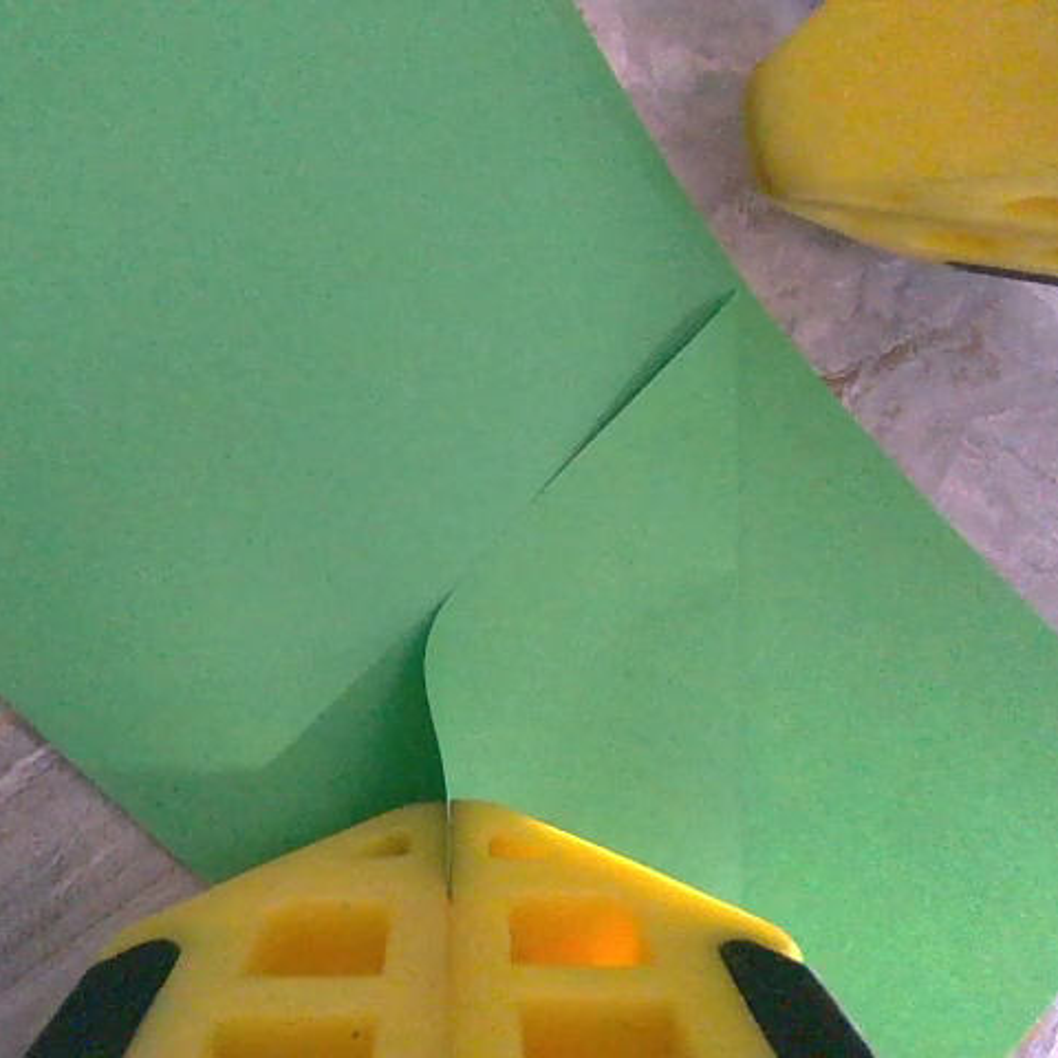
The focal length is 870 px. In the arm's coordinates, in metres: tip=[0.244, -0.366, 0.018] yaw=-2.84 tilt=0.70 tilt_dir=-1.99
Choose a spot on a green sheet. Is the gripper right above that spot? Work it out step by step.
Green sheet: pixel (179, 340)
Where the gripper would land: (436, 851)
Offset right in the image ≈ -0.029 m
Offset up in the image ≈ 0.052 m
Image right, in the arm's axes = (cos(yaw), sin(yaw)) = (cos(-2.84), sin(-2.84)) = (-0.955, -0.297)
Image up, in the arm's axes = (-sin(yaw), cos(yaw)) = (0.297, -0.955)
Move = offset right × image right + offset up × image up = -0.029 × (-0.955, -0.297) + 0.052 × (0.297, -0.955) = (0.043, -0.041) m
New position = tip + move = (0.244, -0.366) + (0.043, -0.041) = (0.287, -0.407) m
Length of the move = √(0.043² + (-0.041)²) = 0.059 m
Lined up (within 0.02 m)? 0.059 ≥ 0.02, so no
